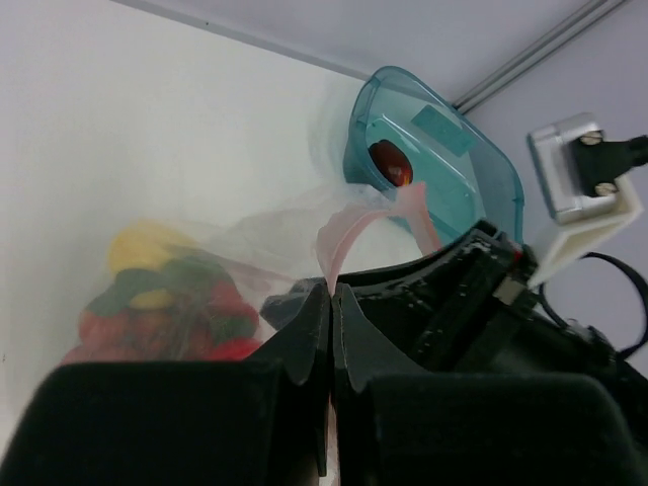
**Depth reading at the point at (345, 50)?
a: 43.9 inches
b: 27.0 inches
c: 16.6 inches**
b

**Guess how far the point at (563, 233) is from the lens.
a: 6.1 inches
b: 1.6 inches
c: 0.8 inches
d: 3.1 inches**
a

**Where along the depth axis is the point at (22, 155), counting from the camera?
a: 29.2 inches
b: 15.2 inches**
b

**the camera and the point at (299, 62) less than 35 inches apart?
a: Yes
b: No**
a

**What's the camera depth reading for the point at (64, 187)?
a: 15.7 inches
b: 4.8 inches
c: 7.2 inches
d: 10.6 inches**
a

